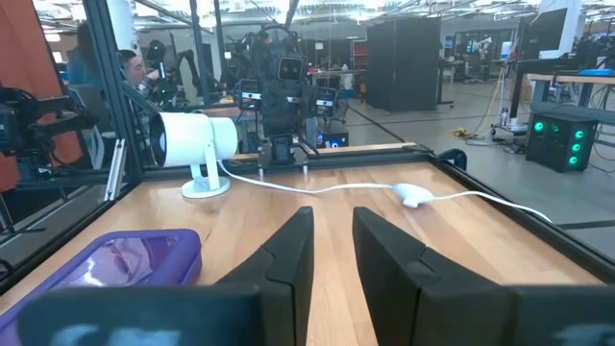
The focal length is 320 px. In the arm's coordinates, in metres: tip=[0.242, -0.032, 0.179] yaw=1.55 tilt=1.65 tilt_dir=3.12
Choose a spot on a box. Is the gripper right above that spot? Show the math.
Box: at (116, 264)
Spot straight below the gripper: below the picture
Offset right in the picture ≈ -0.231 m
Offset up in the picture ≈ 0.206 m
Picture right, in the arm's axes = (cos(yaw), sin(yaw)) = (cos(1.55), sin(1.55)) = (0.021, 1.000)
Picture up, in the arm's axes = (-sin(yaw), cos(yaw)) = (-1.000, 0.021)
Move = offset right × picture right + offset up × picture up = -0.231 × (0.021, 1.000) + 0.206 × (-1.000, 0.021) = (-0.211, -0.227) m
Goal = tip + move = (0.242, -0.032) + (-0.211, -0.227) = (0.031, -0.259) m
Length of the move = √((-0.211)² + (-0.227)²) = 0.310 m
Lined up (within 0.02 m)? 0.310 ≥ 0.02, so no
